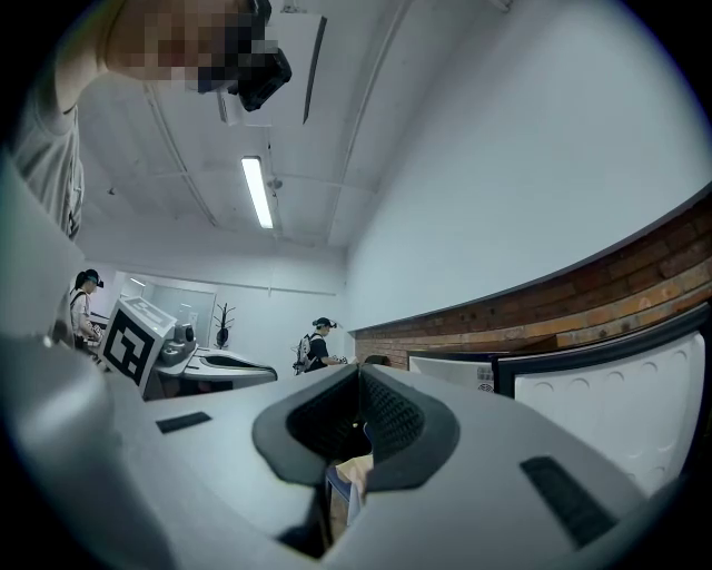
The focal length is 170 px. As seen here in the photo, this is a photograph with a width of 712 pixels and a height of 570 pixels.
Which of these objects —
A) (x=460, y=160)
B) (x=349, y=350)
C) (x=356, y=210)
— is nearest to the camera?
(x=460, y=160)

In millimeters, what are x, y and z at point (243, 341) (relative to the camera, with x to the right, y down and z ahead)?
(-1996, 997, 2481)

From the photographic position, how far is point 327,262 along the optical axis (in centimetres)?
336.2

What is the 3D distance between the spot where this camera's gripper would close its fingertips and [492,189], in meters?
0.85

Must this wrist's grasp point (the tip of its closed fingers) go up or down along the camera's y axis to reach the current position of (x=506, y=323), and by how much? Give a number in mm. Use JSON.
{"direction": "down", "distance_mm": 120}

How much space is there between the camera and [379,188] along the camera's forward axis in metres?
1.89

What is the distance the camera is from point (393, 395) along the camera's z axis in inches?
2.92

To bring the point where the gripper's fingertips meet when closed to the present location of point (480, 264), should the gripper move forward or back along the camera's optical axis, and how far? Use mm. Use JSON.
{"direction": "forward", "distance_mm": 515}

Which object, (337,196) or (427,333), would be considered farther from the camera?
(337,196)

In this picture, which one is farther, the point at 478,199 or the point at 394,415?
the point at 478,199

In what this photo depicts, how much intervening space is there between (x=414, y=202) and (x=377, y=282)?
87.0cm

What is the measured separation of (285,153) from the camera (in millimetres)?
1594

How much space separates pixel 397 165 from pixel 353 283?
1.81 metres

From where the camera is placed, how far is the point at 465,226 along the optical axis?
0.70 meters

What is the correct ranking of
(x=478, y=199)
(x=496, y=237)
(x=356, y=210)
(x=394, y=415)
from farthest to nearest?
(x=356, y=210) > (x=478, y=199) > (x=496, y=237) > (x=394, y=415)

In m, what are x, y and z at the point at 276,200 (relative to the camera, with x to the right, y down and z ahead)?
(-1.275, -1.277, 2.296)

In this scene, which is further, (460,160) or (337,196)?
(337,196)

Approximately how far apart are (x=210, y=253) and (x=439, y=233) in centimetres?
389.7

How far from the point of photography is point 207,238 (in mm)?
2743

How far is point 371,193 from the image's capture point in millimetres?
1992

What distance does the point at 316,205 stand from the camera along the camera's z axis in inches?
97.18

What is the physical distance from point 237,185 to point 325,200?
1.45m

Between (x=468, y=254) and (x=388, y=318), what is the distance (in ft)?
2.97

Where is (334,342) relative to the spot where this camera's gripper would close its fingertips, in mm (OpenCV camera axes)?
(-437, 1012, 2816)

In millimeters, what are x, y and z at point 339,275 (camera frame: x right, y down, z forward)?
(-382, -159, 3354)

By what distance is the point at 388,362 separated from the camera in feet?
5.32

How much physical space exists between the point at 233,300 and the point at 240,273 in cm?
52.5
